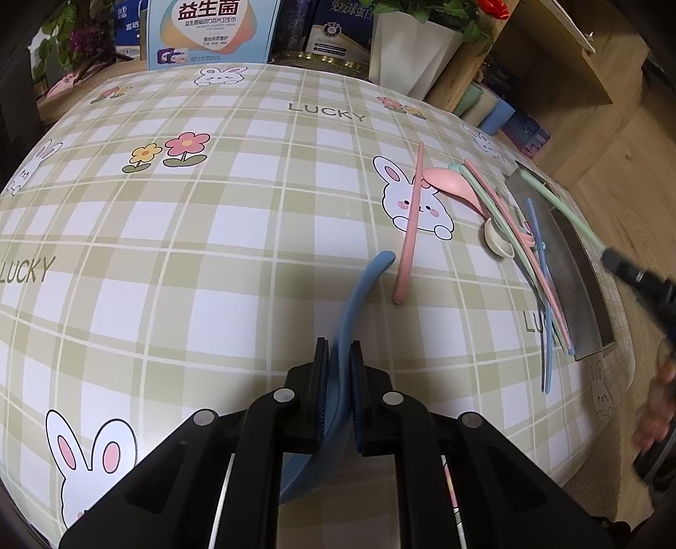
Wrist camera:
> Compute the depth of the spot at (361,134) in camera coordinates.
Roughly 24.5 centimeters
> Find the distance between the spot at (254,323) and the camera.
Roughly 12.7 centimeters
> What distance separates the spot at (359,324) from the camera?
Roughly 14.3 centimeters
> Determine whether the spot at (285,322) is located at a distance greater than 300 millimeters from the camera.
Nope
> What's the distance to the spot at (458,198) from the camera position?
Roughly 23.7 centimeters
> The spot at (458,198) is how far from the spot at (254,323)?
Roughly 22.7 centimeters
